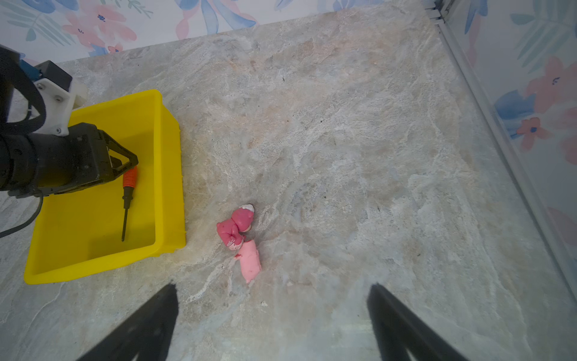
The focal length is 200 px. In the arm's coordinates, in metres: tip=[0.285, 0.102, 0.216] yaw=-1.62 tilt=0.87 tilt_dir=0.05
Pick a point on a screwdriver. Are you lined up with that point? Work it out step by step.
Screwdriver: pixel (127, 186)
Spot straight below the gripper: (291, 277)
Error right in the picture: about -0.263 m
Error up in the picture: about 0.131 m
Picture right, in the arm's axes = (cos(yaw), sin(yaw)) = (cos(-1.62), sin(-1.62)) = (-0.049, -0.999)
Picture up, in the arm's axes = (-sin(yaw), cos(yaw)) = (0.999, -0.049)
Move = error right * picture right + error up * picture up = -0.263 * (-0.049, -0.999) + 0.131 * (0.999, -0.049) = (0.144, 0.256) m
New position = tip + move = (0.285, 0.102) + (0.144, 0.256) = (0.429, 0.358) m
Distance to move = sqrt(0.144^2 + 0.256^2) = 0.294 m
Lined up (within 0.02 m)? 0.294 >= 0.02, so no
